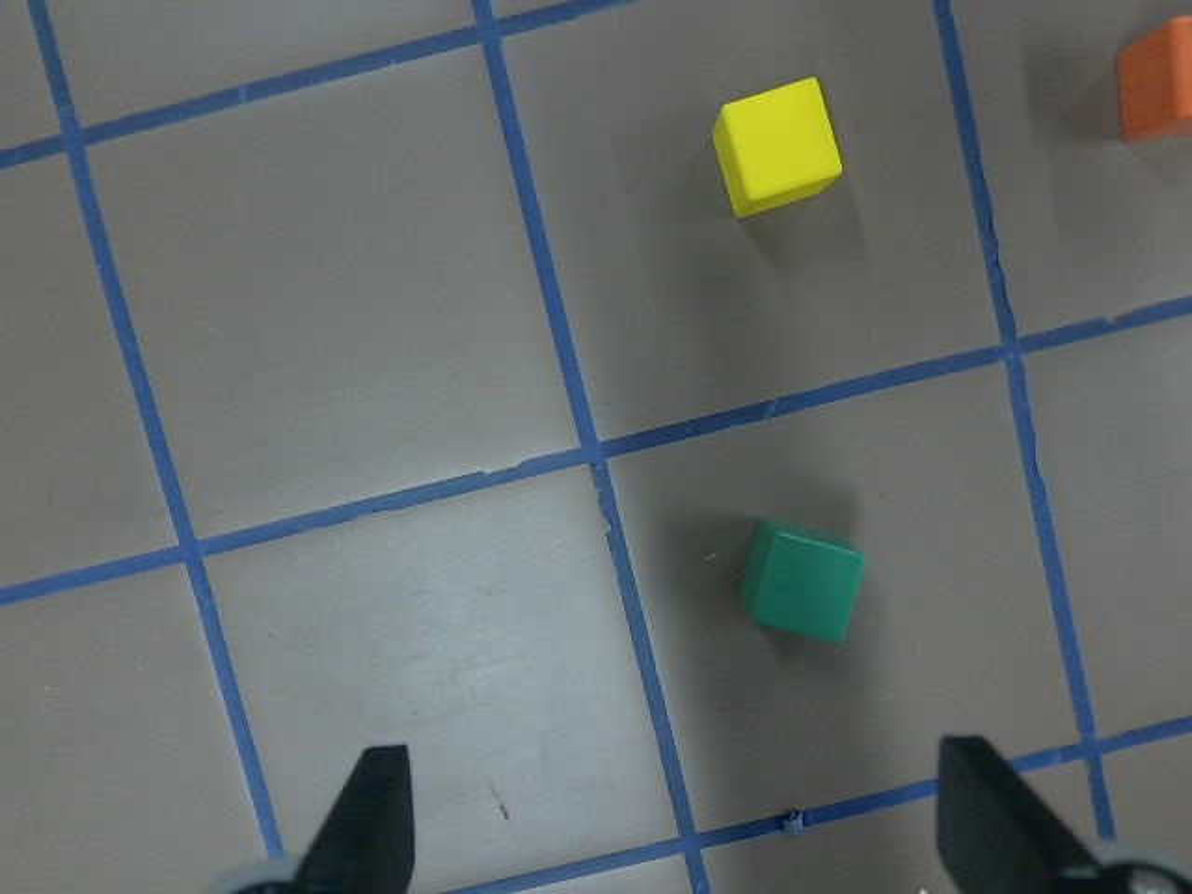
**Before the grasp: does the yellow block at (775, 140) fit within a 9.5 centimetres grip aperture?
[A] Yes
[B] No**
A

**Compute the depth of the yellow block at (775, 140) in camera coordinates.
[A] 42.8 centimetres
[B] 27.3 centimetres**
A

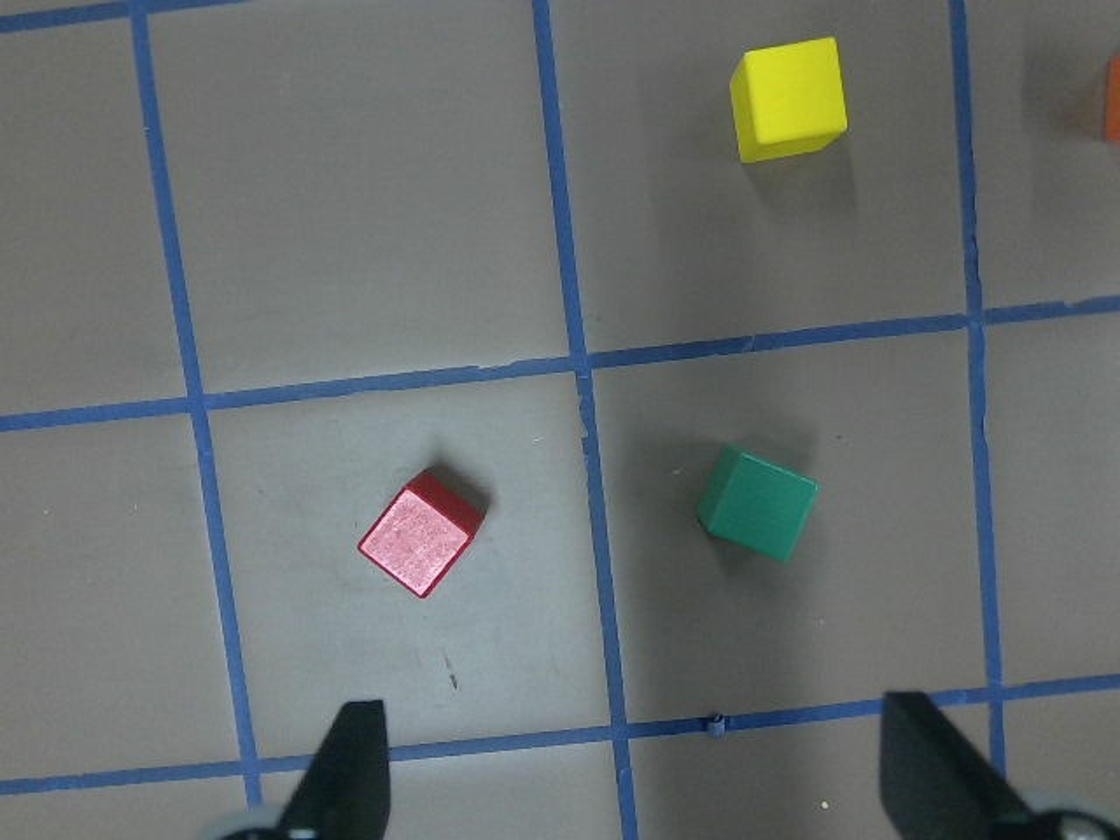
**Compute the depth of the yellow block at (788, 91) in camera coordinates.
[A] 12.3 centimetres
[B] 43.7 centimetres
[C] 82.6 centimetres
[D] 23.1 centimetres**
B

